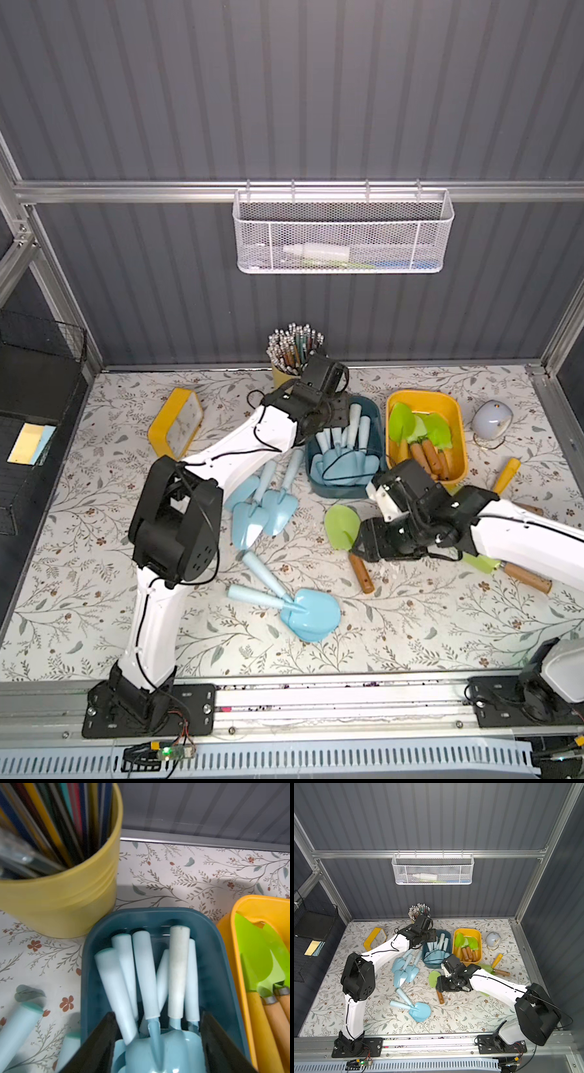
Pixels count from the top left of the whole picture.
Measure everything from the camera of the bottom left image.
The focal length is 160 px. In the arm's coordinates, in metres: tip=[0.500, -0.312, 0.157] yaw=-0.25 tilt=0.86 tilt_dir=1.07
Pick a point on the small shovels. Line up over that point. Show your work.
Small shovels: pixel (146, 974)
Spot straight below the gripper: (133, 1006)
Gap right in the picture: about 0.015 m
Gap up in the picture: about 0.033 m
Picture right, in the arm's axes = (cos(yaw), sin(yaw)) = (cos(-0.25), sin(-0.25)) = (0.969, -0.247)
Picture up, in the arm's axes = (-sin(yaw), cos(yaw)) = (0.247, 0.969)
Move = gap right * picture right + gap up * picture up = 0.015 * (0.969, -0.247) + 0.033 * (0.247, 0.969) = (0.023, 0.028) m
Goal = tip + move = (0.500, -0.312) + (0.023, 0.028) = (0.523, -0.284) m
Length of the move = sqrt(0.023^2 + 0.028^2) = 0.036 m
Already lined up (within 0.02 m)? 0.036 >= 0.02, so no
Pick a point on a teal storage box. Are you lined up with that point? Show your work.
Teal storage box: pixel (88, 970)
Spot straight below the gripper: (133, 1006)
Gap right in the picture: about -0.048 m
Gap up in the picture: about 0.032 m
Picture right, in the arm's axes = (cos(yaw), sin(yaw)) = (cos(-0.25), sin(-0.25)) = (0.969, -0.247)
Picture up, in the arm's axes = (-sin(yaw), cos(yaw)) = (0.247, 0.969)
Move = gap right * picture right + gap up * picture up = -0.048 * (0.969, -0.247) + 0.032 * (0.247, 0.969) = (-0.039, 0.043) m
Goal = tip + move = (0.500, -0.312) + (-0.039, 0.043) = (0.461, -0.269) m
Length of the move = sqrt((-0.039)^2 + 0.043^2) = 0.058 m
Lined up (within 0.02 m)? 0.058 >= 0.02, so no
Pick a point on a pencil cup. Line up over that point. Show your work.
Pencil cup: pixel (56, 904)
Spot straight below the gripper: (133, 1006)
Gap right in the picture: about -0.064 m
Gap up in the picture: about 0.062 m
Picture right, in the arm's axes = (cos(yaw), sin(yaw)) = (cos(-0.25), sin(-0.25)) = (0.969, -0.247)
Picture up, in the arm's axes = (-sin(yaw), cos(yaw)) = (0.247, 0.969)
Move = gap right * picture right + gap up * picture up = -0.064 * (0.969, -0.247) + 0.062 * (0.247, 0.969) = (-0.047, 0.076) m
Goal = tip + move = (0.500, -0.312) + (-0.047, 0.076) = (0.453, -0.236) m
Length of the move = sqrt((-0.047)^2 + 0.076^2) = 0.089 m
Already lined up (within 0.02 m)? 0.089 >= 0.02, so no
